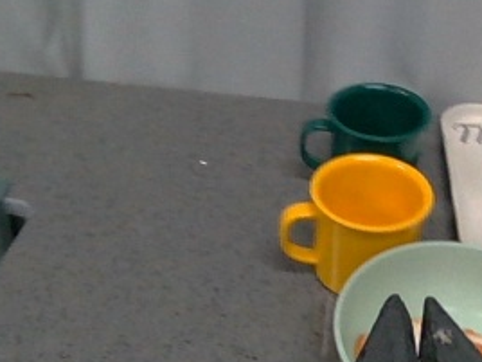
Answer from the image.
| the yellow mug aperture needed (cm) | 9 |
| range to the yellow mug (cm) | 48 |
